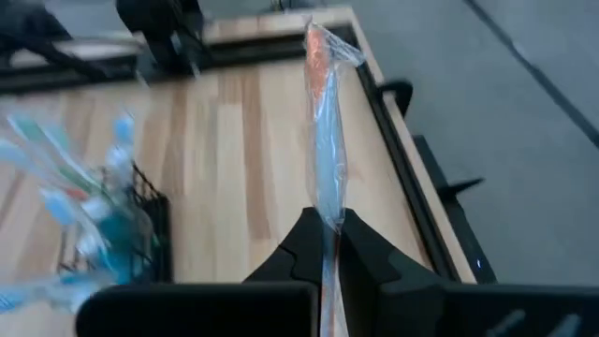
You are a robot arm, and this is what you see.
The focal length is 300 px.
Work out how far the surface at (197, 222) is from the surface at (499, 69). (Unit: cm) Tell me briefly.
The straight-line distance between the surface at (197, 222) and the surface at (499, 69) is 211.6 centimeters.
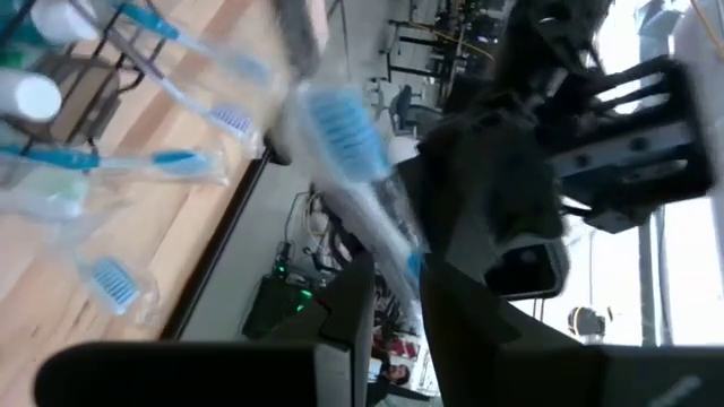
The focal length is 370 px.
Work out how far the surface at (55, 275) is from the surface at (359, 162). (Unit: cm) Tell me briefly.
The straight-line distance between the surface at (55, 275) and the surface at (359, 162) is 36.6 centimeters.
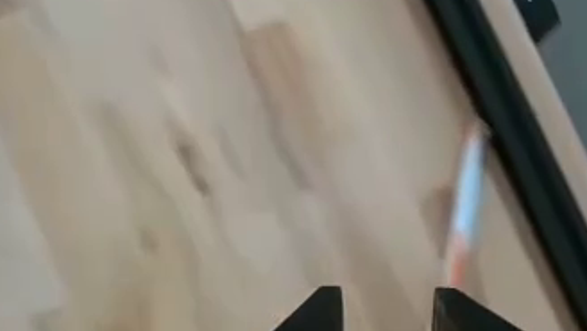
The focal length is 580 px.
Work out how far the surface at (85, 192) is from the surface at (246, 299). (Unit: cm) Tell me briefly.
The straight-line distance between the surface at (85, 192) and the surface at (246, 299) is 9.8 centimeters.
